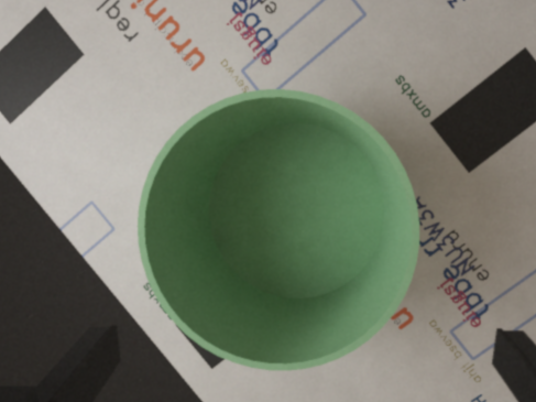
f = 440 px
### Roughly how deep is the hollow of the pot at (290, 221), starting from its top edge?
approximately 5 inches

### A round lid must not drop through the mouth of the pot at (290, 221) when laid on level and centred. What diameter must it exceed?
approximately 7 inches

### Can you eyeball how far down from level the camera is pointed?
approximately 79°

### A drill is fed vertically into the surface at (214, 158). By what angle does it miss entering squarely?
approximately 86°

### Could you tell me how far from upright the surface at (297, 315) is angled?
approximately 4°

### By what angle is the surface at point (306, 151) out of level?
approximately 0°

